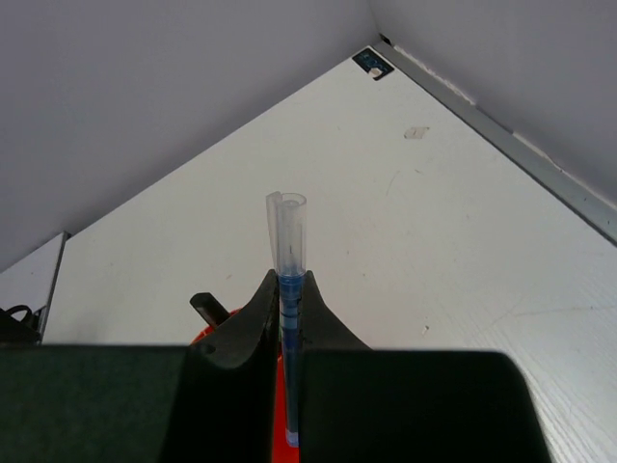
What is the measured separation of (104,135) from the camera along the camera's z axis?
2.223 feet

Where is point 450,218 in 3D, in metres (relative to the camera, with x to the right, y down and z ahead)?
(0.149, -0.020, 0.395)

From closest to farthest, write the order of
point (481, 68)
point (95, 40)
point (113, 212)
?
point (481, 68), point (95, 40), point (113, 212)

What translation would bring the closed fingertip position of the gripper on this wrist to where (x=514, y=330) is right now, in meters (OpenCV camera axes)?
(0.175, 0.060, 0.158)

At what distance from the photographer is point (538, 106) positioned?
14.36 inches

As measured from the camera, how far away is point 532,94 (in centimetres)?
36.2

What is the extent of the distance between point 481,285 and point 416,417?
34.6 centimetres

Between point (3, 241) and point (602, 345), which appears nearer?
point (602, 345)

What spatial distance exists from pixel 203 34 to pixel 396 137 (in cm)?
37.2

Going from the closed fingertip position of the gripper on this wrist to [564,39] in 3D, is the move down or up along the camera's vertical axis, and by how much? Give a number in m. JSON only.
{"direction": "up", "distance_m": 0.171}

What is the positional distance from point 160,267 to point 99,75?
1.103 ft

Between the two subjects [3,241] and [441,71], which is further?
[3,241]

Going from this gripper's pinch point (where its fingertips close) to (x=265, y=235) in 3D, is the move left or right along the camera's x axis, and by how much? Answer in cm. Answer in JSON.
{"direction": "left", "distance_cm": 5.1}

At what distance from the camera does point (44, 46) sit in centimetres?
56.8

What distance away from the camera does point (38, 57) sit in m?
0.574

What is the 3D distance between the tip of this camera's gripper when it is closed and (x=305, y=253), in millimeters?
302

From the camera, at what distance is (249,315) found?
3.85 inches

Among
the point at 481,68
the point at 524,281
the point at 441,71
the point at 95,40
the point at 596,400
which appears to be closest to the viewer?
the point at 596,400

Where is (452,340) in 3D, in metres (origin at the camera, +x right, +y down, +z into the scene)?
(0.124, 0.090, 0.325)

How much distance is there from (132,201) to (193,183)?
0.508 feet

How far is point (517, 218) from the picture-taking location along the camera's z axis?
0.362 meters

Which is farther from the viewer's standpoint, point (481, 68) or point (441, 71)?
point (441, 71)

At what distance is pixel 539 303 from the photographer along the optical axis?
0.311 meters

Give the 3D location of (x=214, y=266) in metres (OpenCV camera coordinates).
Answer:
(-0.129, 0.040, 0.516)

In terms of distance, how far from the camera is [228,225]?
0.555m

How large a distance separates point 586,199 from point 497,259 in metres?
0.098

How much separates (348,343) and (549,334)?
0.288m
